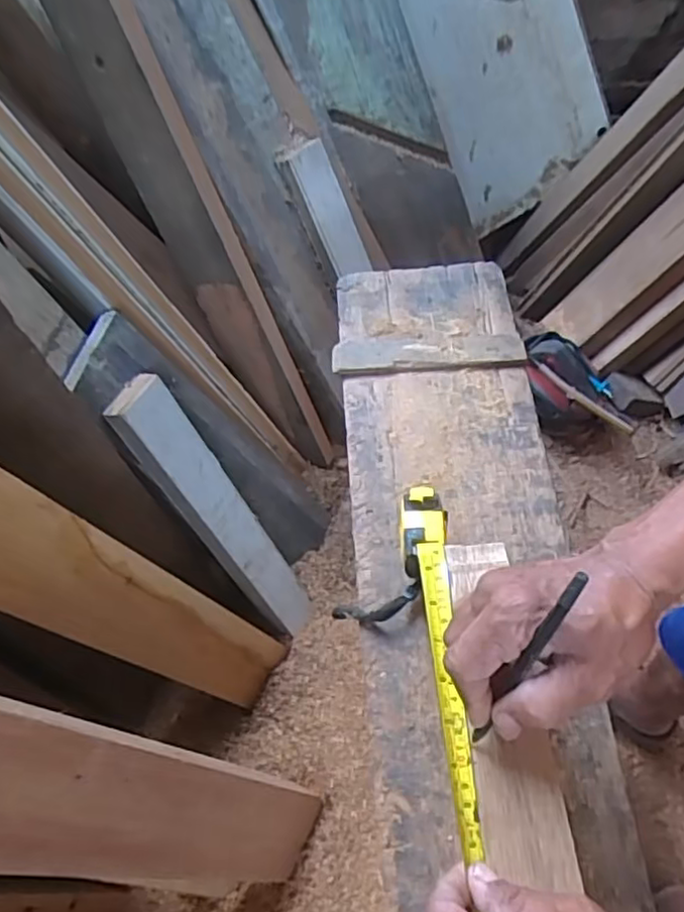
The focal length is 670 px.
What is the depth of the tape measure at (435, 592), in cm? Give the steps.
Opposite edges: (421, 484), (464, 861)
Real span ≈ 26.2 cm
Span in pixels = √((464 - 421)² + (861 - 484)²) = 379 px
Depth = focal length × real span / span in pixels = 670 × 26.2 / 379 = 46.3 cm
